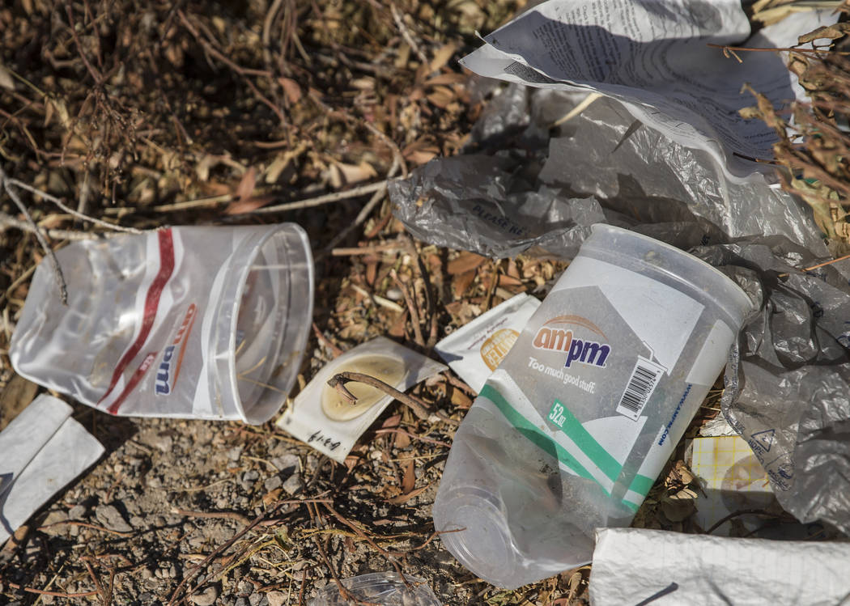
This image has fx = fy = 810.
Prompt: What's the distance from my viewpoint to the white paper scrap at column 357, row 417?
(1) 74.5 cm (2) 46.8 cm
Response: 2

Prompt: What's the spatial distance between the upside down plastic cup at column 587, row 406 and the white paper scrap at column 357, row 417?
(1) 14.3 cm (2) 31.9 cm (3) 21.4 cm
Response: 1

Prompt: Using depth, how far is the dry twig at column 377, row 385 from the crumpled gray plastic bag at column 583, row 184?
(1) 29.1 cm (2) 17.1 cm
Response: 2

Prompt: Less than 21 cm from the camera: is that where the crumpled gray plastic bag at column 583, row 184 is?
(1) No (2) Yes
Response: 1

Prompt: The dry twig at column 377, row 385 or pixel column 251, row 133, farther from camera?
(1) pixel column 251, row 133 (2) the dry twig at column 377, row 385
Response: 1

